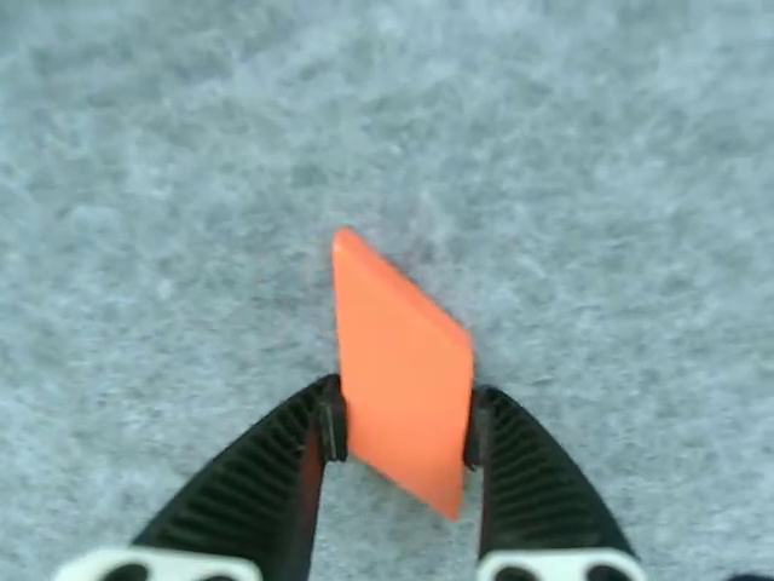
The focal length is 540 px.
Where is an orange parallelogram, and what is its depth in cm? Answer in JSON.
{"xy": [404, 351], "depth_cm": 10.8}
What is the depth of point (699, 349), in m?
0.118
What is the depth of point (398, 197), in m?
0.106
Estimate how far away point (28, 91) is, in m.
0.100
